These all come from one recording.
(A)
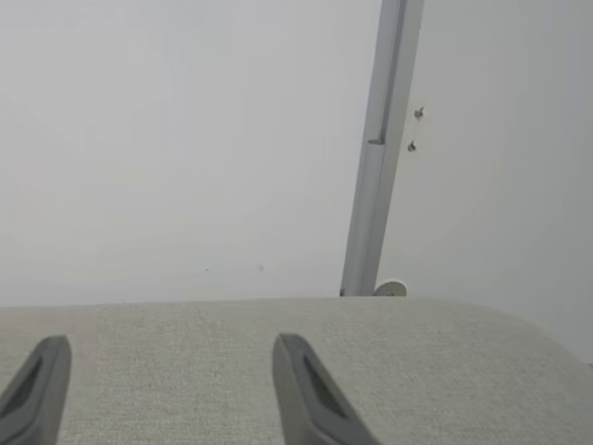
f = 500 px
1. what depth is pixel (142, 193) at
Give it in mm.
approx. 530 mm
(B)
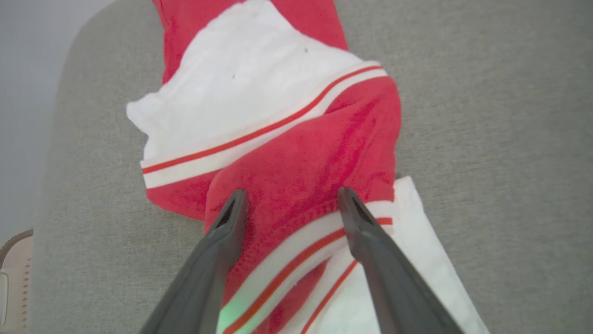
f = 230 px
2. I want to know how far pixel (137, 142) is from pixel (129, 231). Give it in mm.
approx. 70 mm
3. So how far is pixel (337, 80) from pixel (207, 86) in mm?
approx. 93 mm
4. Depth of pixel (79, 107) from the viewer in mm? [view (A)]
approx. 481 mm
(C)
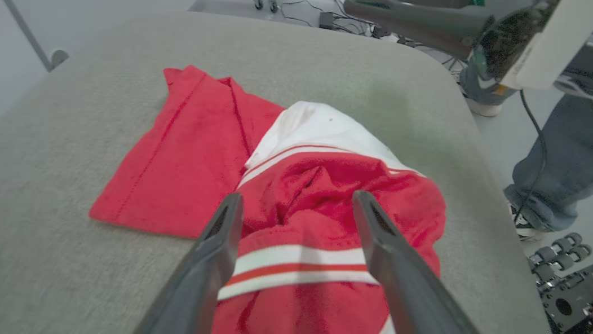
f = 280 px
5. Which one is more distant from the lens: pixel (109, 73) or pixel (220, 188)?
pixel (109, 73)
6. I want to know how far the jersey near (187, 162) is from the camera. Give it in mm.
approx. 193 mm
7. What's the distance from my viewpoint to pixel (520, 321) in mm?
approx. 178 mm
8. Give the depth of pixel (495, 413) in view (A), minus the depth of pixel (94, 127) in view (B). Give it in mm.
135 mm
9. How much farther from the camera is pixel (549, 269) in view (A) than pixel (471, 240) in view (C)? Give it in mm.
539 mm
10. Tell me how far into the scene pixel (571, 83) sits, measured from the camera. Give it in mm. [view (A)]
approx. 654 mm
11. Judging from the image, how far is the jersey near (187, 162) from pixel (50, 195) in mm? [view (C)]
approx. 91 mm
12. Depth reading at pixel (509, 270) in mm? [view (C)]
approx. 199 mm
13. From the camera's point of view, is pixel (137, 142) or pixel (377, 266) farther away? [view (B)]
pixel (137, 142)
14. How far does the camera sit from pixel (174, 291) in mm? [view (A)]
approx. 581 mm
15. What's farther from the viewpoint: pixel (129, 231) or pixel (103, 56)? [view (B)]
pixel (103, 56)
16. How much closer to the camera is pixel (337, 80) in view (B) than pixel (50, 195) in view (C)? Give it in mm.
41 mm
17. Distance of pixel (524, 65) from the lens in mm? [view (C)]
approx. 152 mm
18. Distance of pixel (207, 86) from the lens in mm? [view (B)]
approx. 165 mm
